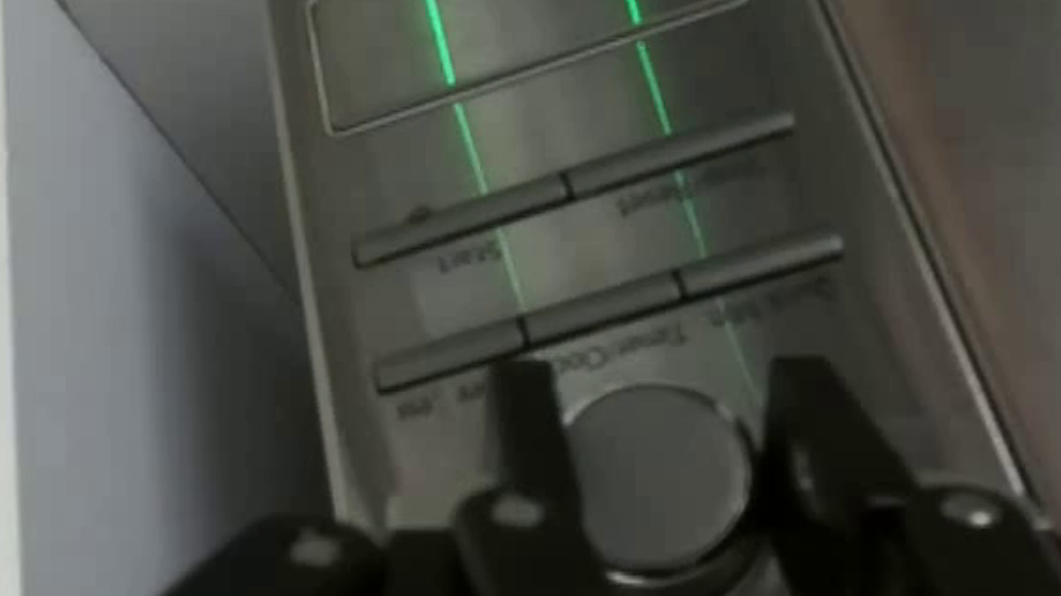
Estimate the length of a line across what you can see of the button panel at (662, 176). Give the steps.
Actual size ≈ 8.7 cm
Edge pixels: (300, 230), (879, 144)
Size in pixels = √((879 - 300)² + (230 - 144)²) = 585 px
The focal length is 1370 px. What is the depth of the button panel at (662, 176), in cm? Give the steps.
Distance from the camera = focal length · actual size / size in pixels = 1370 · 8.7 / 585 = 20.4 cm
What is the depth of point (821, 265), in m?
0.188
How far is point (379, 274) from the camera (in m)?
0.208
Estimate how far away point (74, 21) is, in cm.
27.3
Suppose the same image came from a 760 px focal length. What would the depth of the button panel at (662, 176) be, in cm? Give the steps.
Distance from the camera = focal length · actual size / size in pixels = 760 · 8.7 / 585 = 11.3 cm
